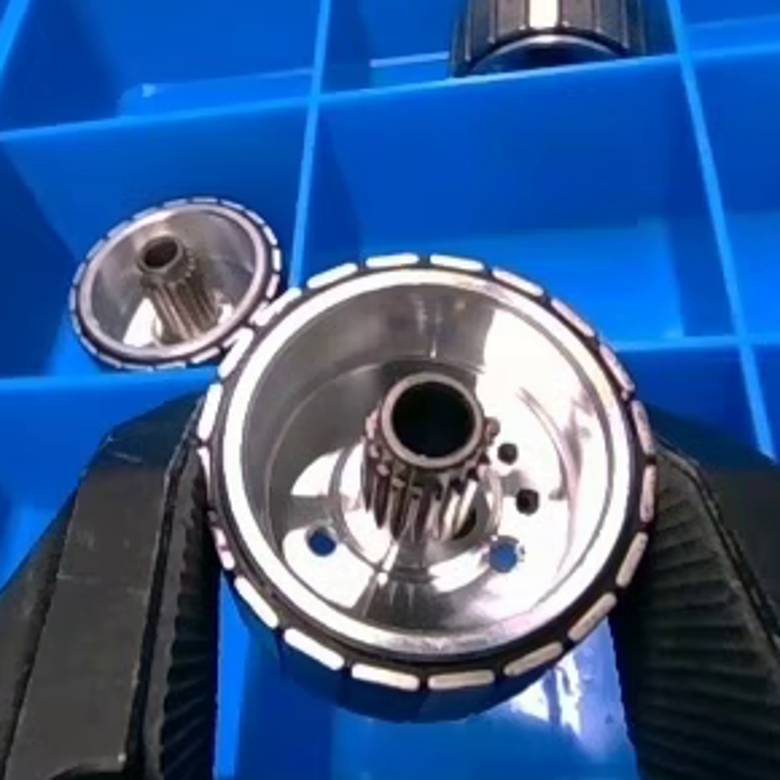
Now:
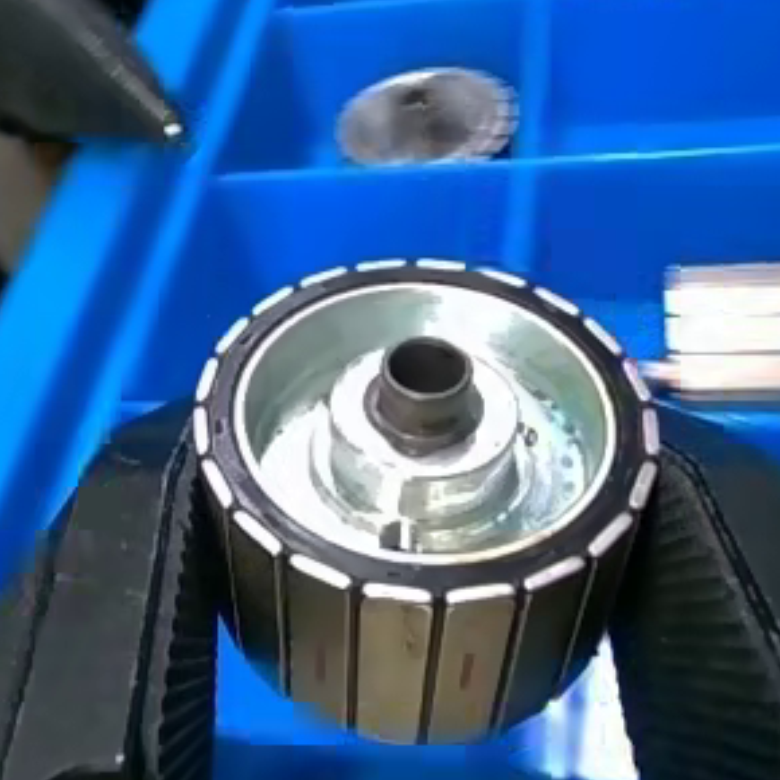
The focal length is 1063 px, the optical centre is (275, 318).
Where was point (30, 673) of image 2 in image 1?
on the gripper
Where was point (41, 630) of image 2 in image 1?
on the gripper
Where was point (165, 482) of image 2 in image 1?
on the gripper
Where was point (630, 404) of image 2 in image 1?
on the gripper
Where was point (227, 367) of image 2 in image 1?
on the gripper
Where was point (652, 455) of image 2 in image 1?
on the gripper
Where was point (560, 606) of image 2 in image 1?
on the gripper
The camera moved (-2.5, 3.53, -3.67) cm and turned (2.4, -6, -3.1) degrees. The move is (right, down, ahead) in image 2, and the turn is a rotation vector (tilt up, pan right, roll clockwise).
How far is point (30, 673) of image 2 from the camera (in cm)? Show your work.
Match in image 1: it moves with the camera, so can't triangulate
Depth by eye ≈ 6.4 cm
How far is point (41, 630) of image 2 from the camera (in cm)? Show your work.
Match in image 1: it moves with the camera, so can't triangulate
Depth by eye ≈ 6.7 cm
